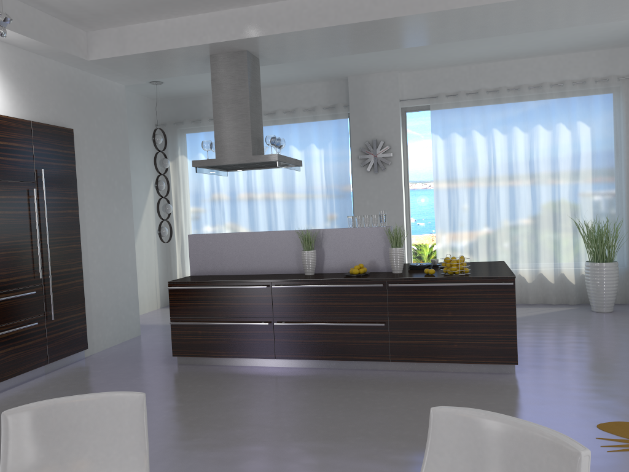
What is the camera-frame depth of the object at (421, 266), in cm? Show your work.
Opposite edges: (408, 266), (431, 265)
True size across the view ≈ 23.0 cm
Apparent size = √((431 - 408)² + (266 - 265)²) = 23 px
Focal length ≈ 540 px
Distance = focal length × true size / apparent size = 540 × 23.0 / 23 = 540.0 cm
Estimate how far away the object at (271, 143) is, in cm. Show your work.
Opposite edges: (275, 136), (271, 153)
True size across the view ≈ 19.7 cm
Apparent size = √((275 - 271)² + (153 - 136)²) = 17 px
Distance = focal length × true size / apparent size = 540 × 19.7 / 17 = 625.8 cm
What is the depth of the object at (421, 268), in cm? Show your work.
Opposite edges: (408, 267), (431, 267)
True size across the view ≈ 23.1 cm
Apparent size = 431 - 408 = 23 px
Distance = focal length × true size / apparent size = 540 × 23.1 / 23 = 542.3 cm
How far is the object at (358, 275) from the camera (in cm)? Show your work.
Opposite edges: (344, 275), (369, 273)
True size across the view ≈ 23.8 cm
Apparent size = √((369 - 344)² + (275 - 273)²) = 25 px
Distance = focal length × true size / apparent size = 540 × 23.8 / 25 = 514.1 cm
